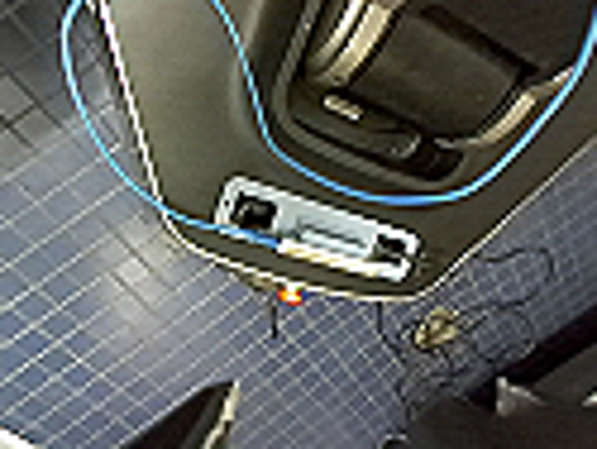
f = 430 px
Depth reading at the spot at pixel (499, 97)?
[A] 35 centimeters
[B] 60 centimeters
[C] 12 centimeters
[D] 21 centimeters
Answer: A
Find the real distance, not the image one, between the spot at pixel (308, 193) and the spot at pixel (546, 274).
[A] 24 centimeters
[B] 95 centimeters
[C] 48 centimeters
[D] 12 centimeters
Answer: B
Check which of the spot at pixel (546, 274) and the spot at pixel (308, 193) is farther from the camera.
[A] the spot at pixel (308, 193)
[B] the spot at pixel (546, 274)
Answer: B
camera to the spot at pixel (360, 265) distance pls
[A] 310 centimeters
[B] 81 centimeters
[C] 159 centimeters
[D] 42 centimeters
Answer: D
Does the gap between the lens and the spot at pixel (322, 327) exceed 50 centimeters?
[A] Yes
[B] No
Answer: A
Estimate the camera's range to the spot at pixel (398, 384).
[A] 107 centimeters
[B] 55 centimeters
Answer: A
Depth to the spot at pixel (331, 365), please.
[A] 26 centimeters
[B] 191 centimeters
[C] 98 centimeters
[D] 50 centimeters
Answer: C
